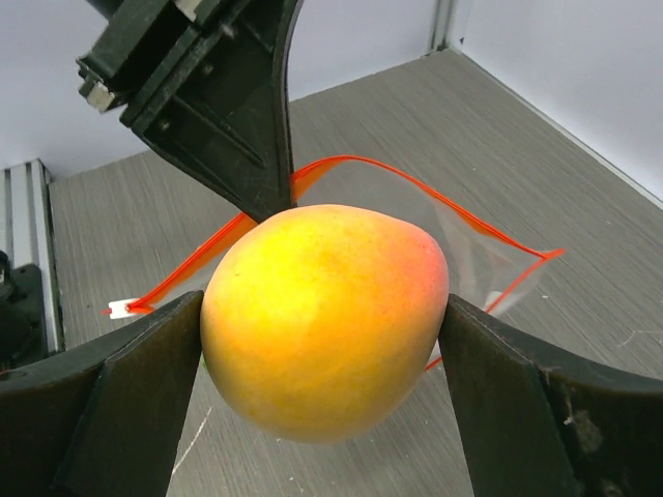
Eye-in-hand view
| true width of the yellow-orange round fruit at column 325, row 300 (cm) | 7.1 |
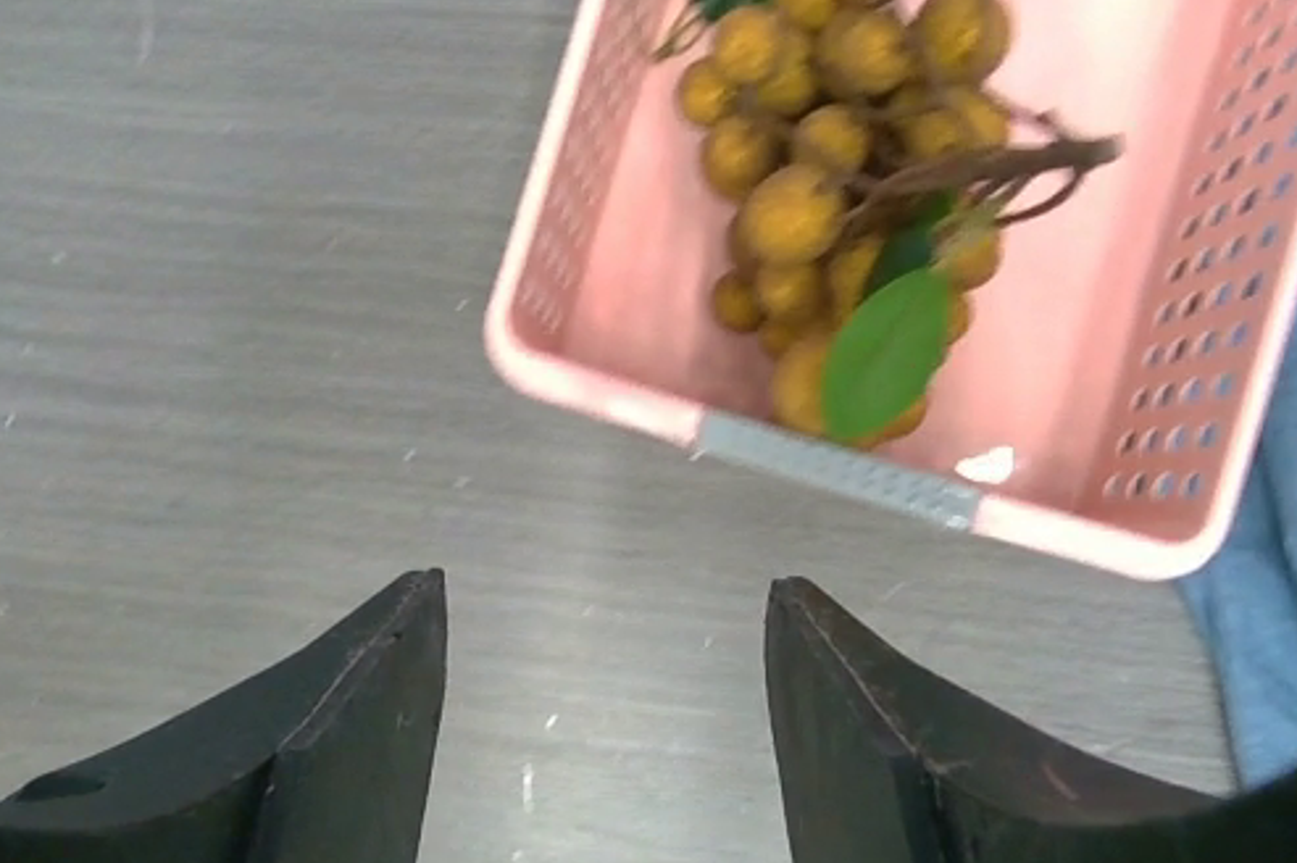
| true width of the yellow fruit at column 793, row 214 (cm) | 2.6 |
